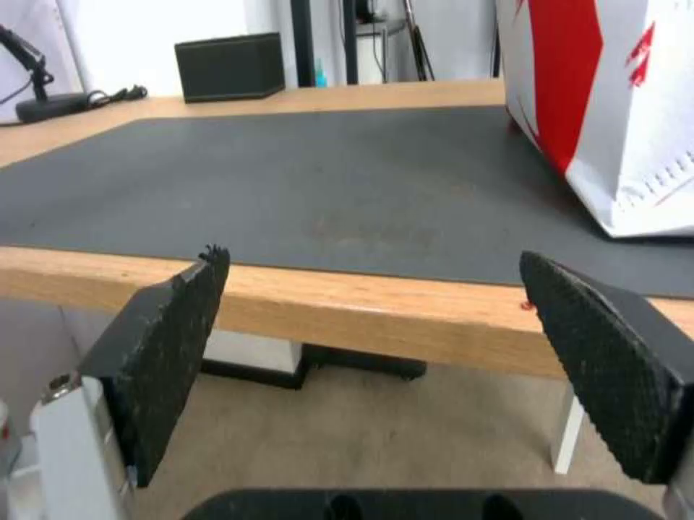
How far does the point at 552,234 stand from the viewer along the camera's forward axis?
246mm

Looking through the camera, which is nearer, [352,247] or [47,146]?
[352,247]

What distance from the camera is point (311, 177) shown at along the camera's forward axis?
1.248 feet

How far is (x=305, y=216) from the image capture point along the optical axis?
307mm

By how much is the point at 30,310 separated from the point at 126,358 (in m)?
1.511

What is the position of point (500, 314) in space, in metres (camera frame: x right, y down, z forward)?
(0.085, 0.023, 0.195)

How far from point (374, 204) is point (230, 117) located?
0.435 m

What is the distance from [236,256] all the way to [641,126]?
0.874 feet

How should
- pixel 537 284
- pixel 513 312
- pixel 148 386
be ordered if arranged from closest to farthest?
pixel 148 386
pixel 537 284
pixel 513 312

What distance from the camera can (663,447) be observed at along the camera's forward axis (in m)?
0.071

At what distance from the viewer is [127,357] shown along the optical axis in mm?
78

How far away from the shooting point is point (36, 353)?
1.203m

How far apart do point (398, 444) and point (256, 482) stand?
428mm

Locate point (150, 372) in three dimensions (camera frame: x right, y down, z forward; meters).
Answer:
(-0.047, 0.020, 0.084)

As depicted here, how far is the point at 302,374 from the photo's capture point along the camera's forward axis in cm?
128.5

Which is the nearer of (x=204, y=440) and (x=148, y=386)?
(x=148, y=386)

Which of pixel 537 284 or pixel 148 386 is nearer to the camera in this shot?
pixel 148 386

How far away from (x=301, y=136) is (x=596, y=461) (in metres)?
1.089

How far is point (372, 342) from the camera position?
0.217 meters

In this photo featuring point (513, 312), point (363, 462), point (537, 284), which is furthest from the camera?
point (363, 462)

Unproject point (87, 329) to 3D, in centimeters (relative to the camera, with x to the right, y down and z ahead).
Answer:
(-99.5, 20.1, 133.4)

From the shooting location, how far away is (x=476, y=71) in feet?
8.934
